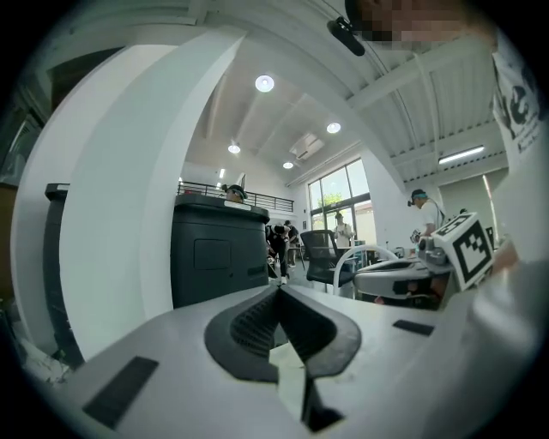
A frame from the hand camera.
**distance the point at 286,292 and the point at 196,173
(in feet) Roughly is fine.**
22 ft

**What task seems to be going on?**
Someone seems to be holding or setting up the gripper in a busy workspace, though no clear manipulation task is visible.

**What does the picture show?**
A wide-angle view from a gripper shows a bright, high-ceilinged white room with several people, a dark bin-like container, an office chair and large windows.

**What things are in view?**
In view are black gripper fingers, a dark bin-like container, a white pillar, an office chair, a cube with a black-and-white marker, ceiling lights, windows, a railing and several people.

